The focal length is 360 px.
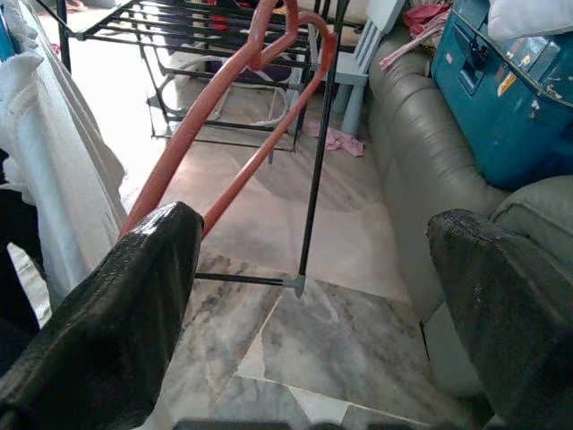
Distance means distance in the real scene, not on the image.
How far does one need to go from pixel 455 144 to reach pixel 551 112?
0.243m

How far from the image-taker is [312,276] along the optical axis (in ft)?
3.353

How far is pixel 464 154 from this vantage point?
76.5 cm

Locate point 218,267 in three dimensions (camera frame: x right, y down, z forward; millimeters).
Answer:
(-188, 152, 1015)

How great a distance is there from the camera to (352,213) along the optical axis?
1.216m

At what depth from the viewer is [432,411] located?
2.619ft

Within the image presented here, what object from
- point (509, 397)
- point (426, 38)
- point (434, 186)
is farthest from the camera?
point (426, 38)

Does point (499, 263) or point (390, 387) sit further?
point (390, 387)

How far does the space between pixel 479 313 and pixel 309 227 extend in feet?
2.683

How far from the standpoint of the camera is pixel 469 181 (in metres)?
0.708

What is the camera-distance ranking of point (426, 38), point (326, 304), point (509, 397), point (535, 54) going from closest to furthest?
point (509, 397), point (535, 54), point (326, 304), point (426, 38)

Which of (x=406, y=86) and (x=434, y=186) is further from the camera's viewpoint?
(x=406, y=86)

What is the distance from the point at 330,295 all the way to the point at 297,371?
0.742ft

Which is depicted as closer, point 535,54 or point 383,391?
point 535,54

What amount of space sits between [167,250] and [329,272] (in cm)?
98.4

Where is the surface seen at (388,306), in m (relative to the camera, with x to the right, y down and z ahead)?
(0.271, 0.251, 0.970)

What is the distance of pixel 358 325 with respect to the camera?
925 millimetres

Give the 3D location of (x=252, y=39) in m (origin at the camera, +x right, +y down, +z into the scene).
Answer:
(-0.019, -0.098, 0.206)

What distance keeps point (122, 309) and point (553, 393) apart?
0.073 metres

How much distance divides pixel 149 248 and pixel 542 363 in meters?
0.072

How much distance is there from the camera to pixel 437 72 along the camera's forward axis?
1024 millimetres

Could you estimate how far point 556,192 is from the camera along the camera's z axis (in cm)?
51.0

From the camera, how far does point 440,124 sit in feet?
2.878
